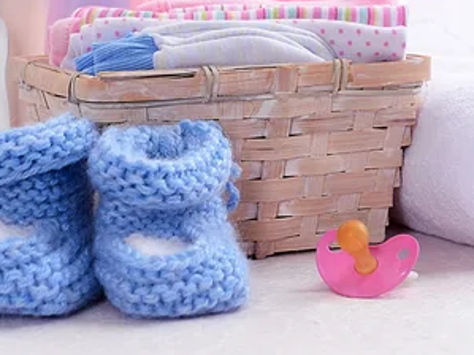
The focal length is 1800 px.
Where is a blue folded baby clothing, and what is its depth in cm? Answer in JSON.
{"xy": [205, 48], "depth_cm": 86.2}
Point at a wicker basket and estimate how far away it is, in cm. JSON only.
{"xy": [270, 132], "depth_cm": 87.0}
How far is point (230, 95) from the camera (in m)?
0.856
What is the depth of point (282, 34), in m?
0.882
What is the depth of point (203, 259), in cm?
78.1
